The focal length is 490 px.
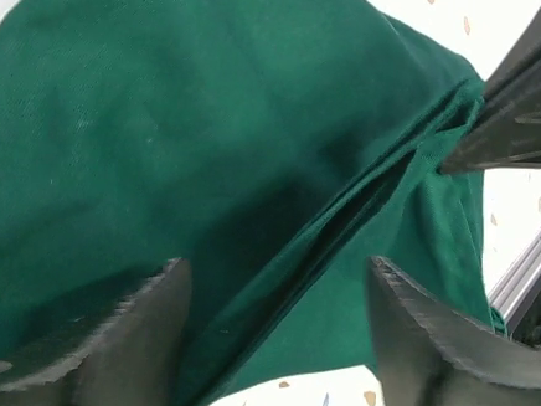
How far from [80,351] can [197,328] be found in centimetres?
9.9

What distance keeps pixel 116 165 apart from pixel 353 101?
0.120m

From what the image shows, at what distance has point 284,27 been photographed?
0.659 ft

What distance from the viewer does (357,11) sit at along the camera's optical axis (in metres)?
0.233

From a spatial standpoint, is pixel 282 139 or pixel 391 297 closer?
pixel 391 297

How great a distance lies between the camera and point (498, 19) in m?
0.464

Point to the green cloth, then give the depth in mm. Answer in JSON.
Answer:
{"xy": [186, 129], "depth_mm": 171}

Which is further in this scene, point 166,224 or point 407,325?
point 166,224

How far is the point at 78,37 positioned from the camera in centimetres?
14.2

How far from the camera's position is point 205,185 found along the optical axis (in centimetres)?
18.1

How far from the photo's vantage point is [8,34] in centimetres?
13.3

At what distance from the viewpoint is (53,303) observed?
5.75 inches

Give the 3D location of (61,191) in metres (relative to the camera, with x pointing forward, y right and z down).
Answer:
(0.142, -0.060, -0.003)

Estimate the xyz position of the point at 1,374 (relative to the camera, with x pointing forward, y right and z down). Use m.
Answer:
(0.071, -0.037, 0.024)

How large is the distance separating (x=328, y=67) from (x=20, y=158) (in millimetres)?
134

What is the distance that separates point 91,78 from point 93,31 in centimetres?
1.4

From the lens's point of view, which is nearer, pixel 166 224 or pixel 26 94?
pixel 26 94

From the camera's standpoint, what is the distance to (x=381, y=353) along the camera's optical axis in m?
0.119
